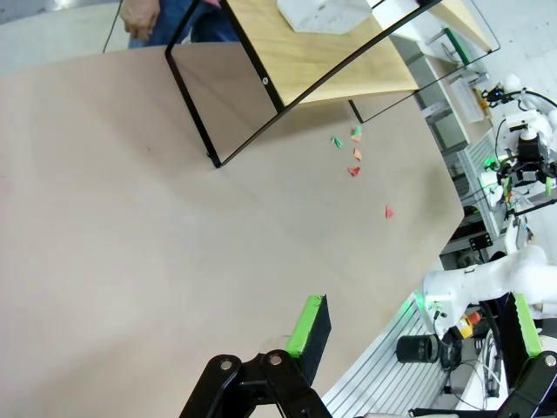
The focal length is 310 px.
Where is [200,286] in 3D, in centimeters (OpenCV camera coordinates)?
(-10.8, 7.9, 38.7)

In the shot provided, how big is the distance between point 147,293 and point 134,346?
0.064 metres

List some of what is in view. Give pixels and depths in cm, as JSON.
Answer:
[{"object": "shelf", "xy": [322, 61], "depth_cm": 39.4}]

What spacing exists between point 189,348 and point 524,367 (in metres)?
0.348

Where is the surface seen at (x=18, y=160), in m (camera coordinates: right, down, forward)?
(-0.297, -0.072, 0.256)

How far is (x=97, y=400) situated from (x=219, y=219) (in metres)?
0.290

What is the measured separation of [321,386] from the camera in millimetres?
479

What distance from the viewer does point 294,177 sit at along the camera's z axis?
0.607 meters

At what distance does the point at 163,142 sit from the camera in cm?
41.3

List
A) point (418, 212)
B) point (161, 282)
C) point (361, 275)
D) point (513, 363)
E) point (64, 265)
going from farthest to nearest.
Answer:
point (418, 212) > point (361, 275) > point (161, 282) > point (64, 265) > point (513, 363)

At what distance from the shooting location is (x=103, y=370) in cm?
26.5

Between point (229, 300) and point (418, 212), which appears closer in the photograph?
point (229, 300)

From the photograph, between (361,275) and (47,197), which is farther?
(361,275)

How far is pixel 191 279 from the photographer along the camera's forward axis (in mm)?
380

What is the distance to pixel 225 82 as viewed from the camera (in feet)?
1.807

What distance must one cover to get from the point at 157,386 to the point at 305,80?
0.403 m

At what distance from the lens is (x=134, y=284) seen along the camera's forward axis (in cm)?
32.5

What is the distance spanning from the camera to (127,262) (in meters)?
0.326
